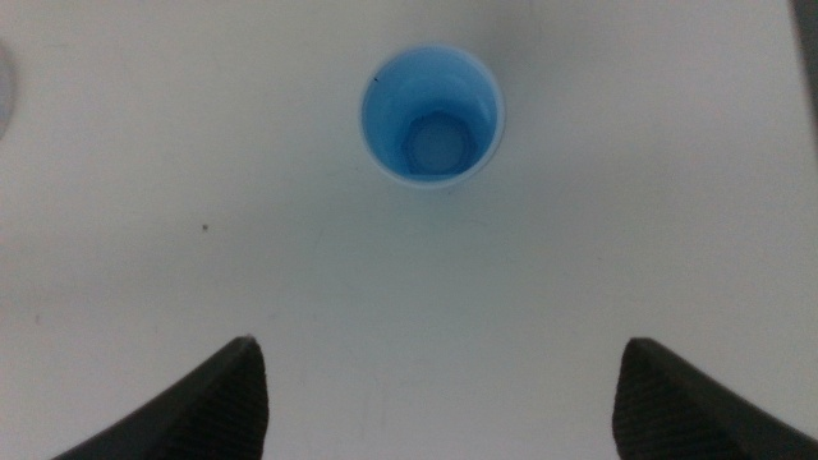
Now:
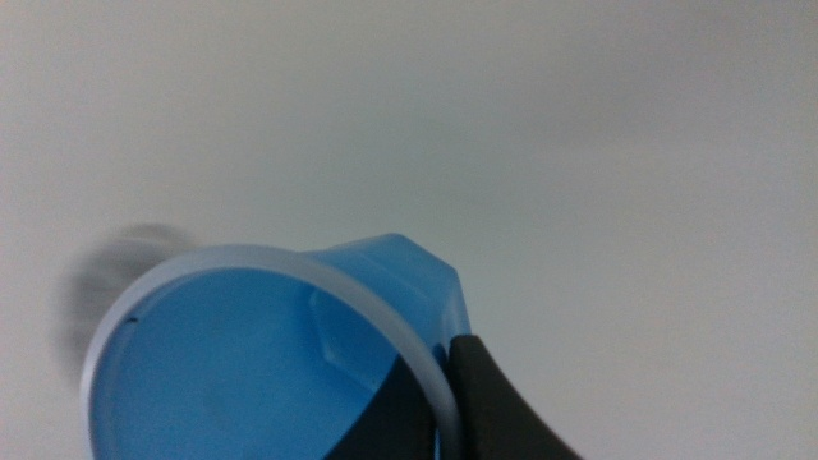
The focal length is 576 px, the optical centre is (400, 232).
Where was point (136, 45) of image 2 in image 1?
out of view
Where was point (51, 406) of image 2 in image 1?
out of view
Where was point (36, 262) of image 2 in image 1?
out of view
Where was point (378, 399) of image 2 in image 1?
on the gripper
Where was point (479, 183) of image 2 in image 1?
out of view
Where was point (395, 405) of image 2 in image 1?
on the gripper
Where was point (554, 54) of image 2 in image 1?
out of view
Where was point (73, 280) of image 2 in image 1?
out of view
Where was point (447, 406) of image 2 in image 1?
on the gripper
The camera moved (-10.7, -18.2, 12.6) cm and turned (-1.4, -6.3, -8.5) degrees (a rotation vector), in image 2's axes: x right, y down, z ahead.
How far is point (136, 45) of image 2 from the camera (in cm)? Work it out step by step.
In image 1: out of view, so can't triangulate
Estimated depth: about 31.3 cm
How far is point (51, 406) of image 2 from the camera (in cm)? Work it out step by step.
In image 1: out of view, so can't triangulate
Estimated depth: about 29.9 cm
